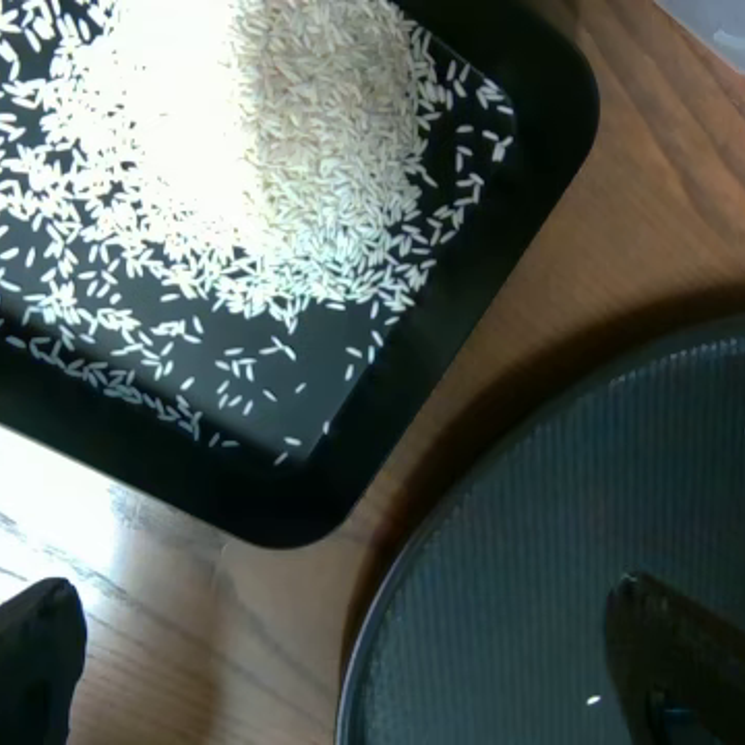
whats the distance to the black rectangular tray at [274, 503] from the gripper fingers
It's 0.157 meters.
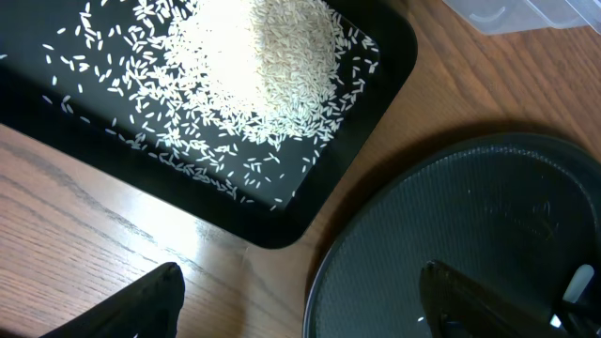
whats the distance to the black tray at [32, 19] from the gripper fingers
It's 0.241 meters.
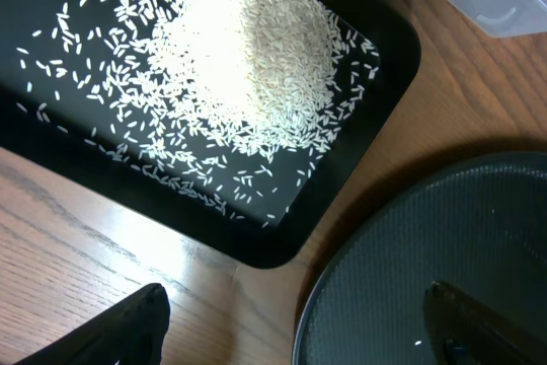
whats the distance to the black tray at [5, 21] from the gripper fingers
It's 0.241 meters.
